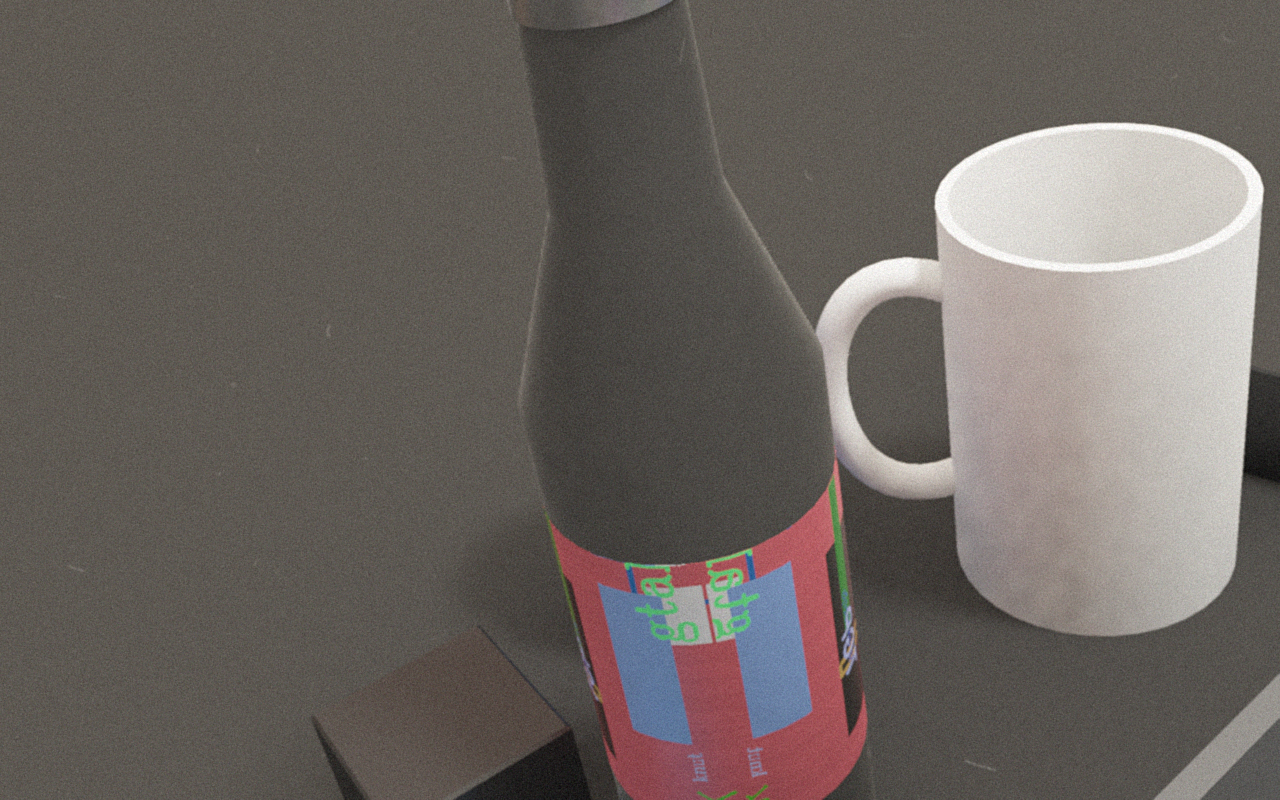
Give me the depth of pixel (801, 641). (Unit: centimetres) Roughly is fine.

30

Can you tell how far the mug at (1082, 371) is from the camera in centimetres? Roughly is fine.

36

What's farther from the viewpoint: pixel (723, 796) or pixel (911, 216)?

pixel (911, 216)

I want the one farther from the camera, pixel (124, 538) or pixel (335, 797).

pixel (124, 538)

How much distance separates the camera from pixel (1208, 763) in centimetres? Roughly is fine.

21

